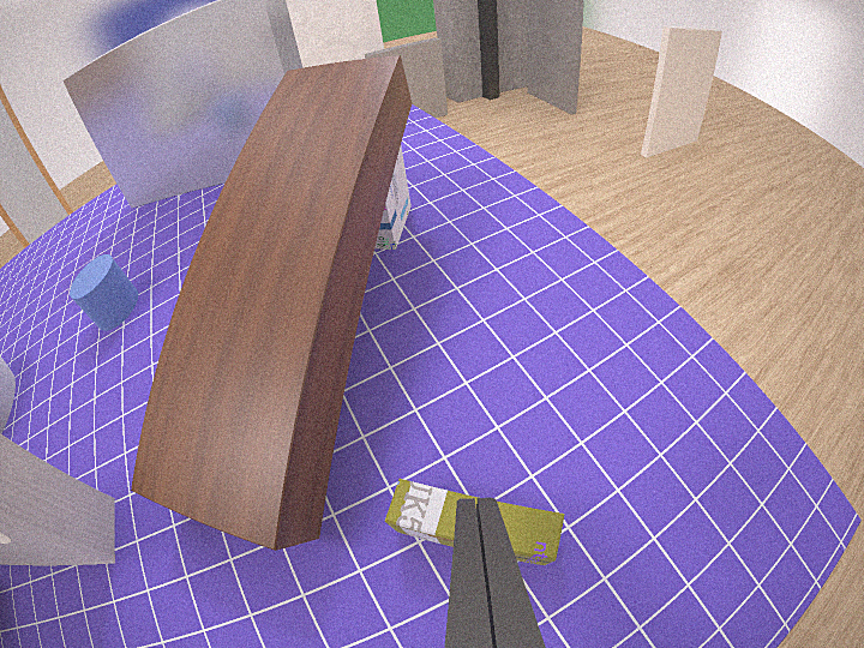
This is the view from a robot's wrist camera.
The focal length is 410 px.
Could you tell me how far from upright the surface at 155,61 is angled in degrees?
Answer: 0
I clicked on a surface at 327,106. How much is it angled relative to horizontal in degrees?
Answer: 16
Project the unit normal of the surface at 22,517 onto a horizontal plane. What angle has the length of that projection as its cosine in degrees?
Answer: 0
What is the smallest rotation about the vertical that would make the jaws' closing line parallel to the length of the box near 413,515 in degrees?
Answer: 17
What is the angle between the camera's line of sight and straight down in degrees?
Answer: 38
